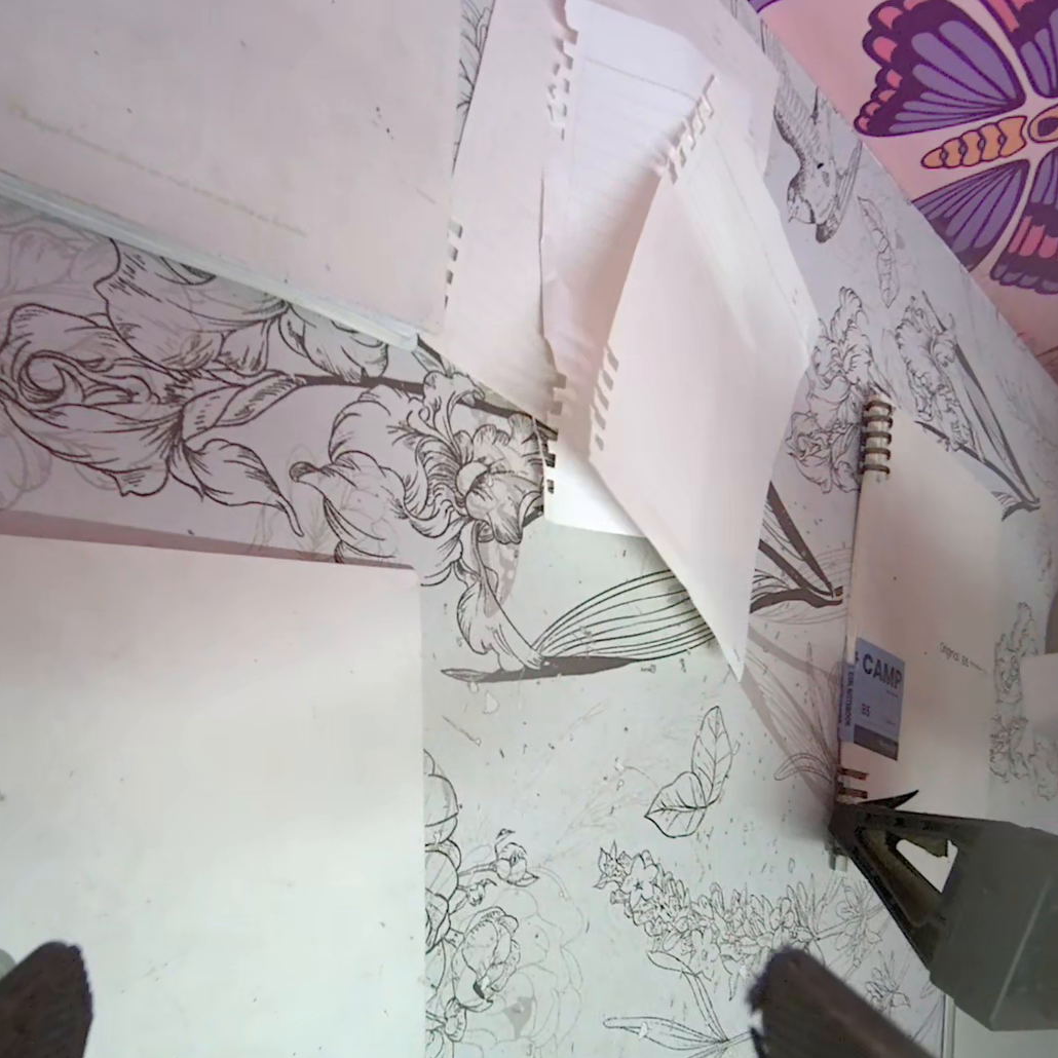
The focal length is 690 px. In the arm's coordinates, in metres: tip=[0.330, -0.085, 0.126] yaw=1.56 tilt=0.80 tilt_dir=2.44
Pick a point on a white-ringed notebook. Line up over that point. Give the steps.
White-ringed notebook: pixel (135, 804)
Spot straight below the gripper: (198, 838)
Offset right in the picture ~ -0.017 m
Offset up in the picture ~ 0.010 m
Picture right, in the arm's axes = (cos(yaw), sin(yaw)) = (cos(1.56), sin(1.56)) = (0.011, 1.000)
Picture up, in the arm's axes = (-sin(yaw), cos(yaw)) = (-1.000, 0.011)
Move = offset right * picture right + offset up * picture up = -0.017 * (0.011, 1.000) + 0.010 * (-1.000, 0.011) = (-0.010, -0.017) m
Goal = tip + move = (0.330, -0.085) + (-0.010, -0.017) = (0.320, -0.102) m
Length of the move = sqrt((-0.010)**2 + (-0.017)**2) = 0.01972 m
Lined up already (within 0.02 m)? 0.01972 < 0.02, so yes
